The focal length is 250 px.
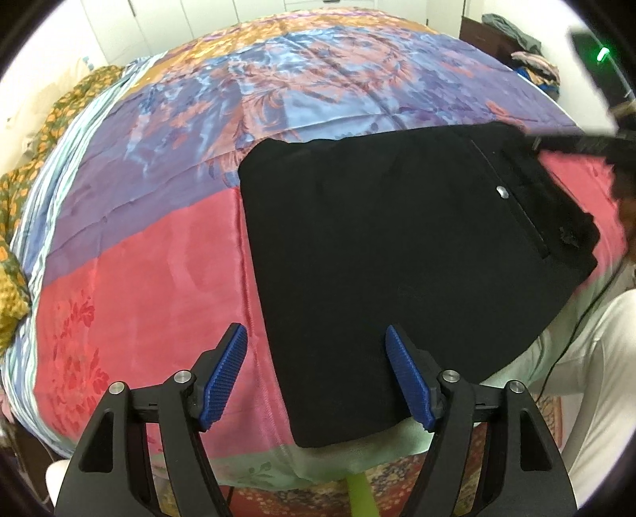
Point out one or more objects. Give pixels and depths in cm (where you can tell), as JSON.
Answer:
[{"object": "satin cover", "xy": [139, 278], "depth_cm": 20.5}, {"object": "silver button", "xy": [503, 192]}, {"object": "patterned rug", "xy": [278, 501]}]

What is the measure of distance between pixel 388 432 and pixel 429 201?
0.555ft

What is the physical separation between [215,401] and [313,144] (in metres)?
0.225

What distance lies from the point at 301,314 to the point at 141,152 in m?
0.392

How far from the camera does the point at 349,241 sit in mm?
168

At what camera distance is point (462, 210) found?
166mm

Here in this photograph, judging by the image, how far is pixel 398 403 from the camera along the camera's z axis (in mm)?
115

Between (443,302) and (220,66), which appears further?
(220,66)

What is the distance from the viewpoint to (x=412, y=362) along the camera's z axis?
0.087 m

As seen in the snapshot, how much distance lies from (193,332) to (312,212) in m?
0.133

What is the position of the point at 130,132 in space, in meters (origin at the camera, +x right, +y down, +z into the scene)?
(-0.386, -0.274, 0.350)

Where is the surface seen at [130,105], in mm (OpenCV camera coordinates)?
(-507, -435, 426)

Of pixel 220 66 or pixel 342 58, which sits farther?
pixel 220 66

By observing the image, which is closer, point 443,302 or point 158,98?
point 443,302

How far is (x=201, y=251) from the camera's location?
0.693 feet

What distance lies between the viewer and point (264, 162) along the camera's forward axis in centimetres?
22.3

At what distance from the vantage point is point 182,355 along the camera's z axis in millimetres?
163

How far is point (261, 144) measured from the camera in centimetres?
23.8
